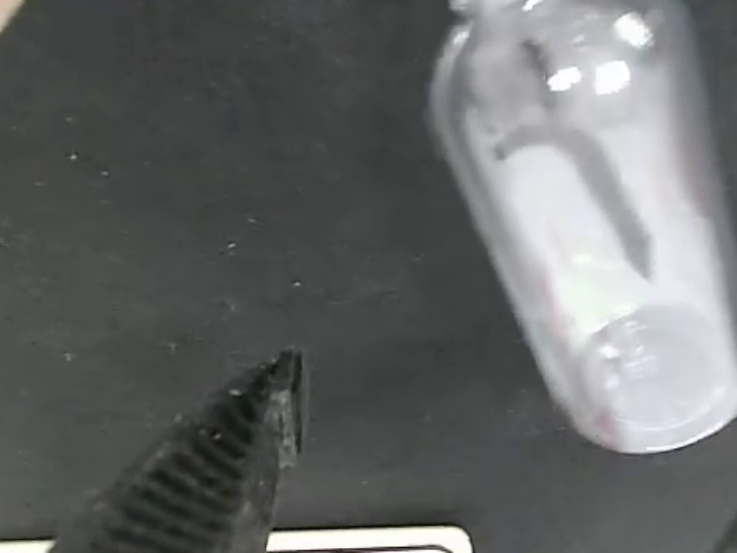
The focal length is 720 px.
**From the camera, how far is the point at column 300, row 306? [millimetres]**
172 mm.

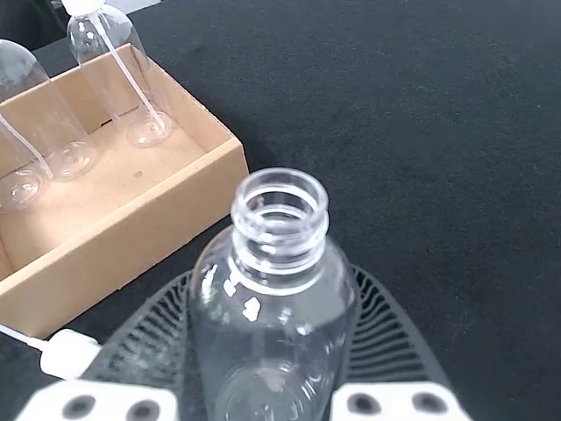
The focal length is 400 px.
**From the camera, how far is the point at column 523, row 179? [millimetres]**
239 mm.

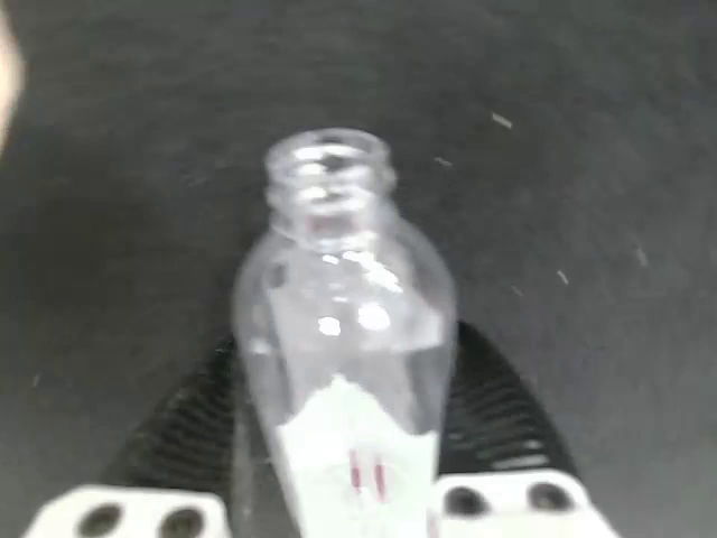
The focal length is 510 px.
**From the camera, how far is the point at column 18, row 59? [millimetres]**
79 mm.

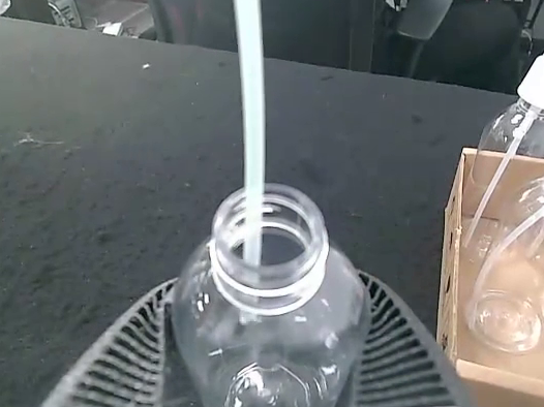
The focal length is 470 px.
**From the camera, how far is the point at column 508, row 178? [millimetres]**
253 mm.

